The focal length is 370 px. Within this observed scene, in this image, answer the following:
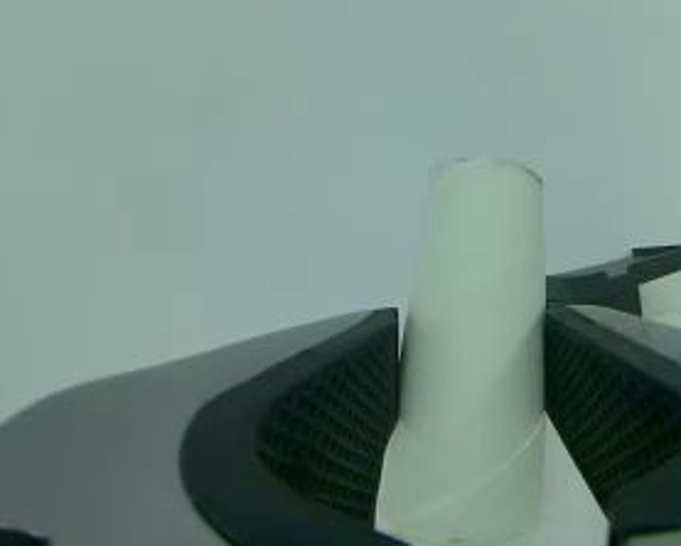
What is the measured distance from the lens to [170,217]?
0.33 m

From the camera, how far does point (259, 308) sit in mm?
343

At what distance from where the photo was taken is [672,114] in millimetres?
366

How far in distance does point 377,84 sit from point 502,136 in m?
0.15

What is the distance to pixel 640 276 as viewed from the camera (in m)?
0.27

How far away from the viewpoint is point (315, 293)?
34.5cm

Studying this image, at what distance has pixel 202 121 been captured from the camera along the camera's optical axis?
330 millimetres

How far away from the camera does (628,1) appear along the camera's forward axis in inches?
13.90

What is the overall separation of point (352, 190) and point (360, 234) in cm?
4.1

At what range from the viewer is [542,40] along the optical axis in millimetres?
346

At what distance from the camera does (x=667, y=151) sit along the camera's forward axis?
14.41 inches

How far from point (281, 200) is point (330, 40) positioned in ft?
0.55

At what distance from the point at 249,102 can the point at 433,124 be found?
7.11 inches

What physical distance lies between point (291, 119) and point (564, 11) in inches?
15.57

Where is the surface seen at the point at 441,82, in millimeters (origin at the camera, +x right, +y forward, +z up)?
(98, 341, 194)

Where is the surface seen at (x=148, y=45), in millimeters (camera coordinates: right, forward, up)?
(-203, 322, 199)

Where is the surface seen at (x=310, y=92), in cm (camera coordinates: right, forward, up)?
(-3.6, 33.4, 16.6)

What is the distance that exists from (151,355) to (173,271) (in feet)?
0.24
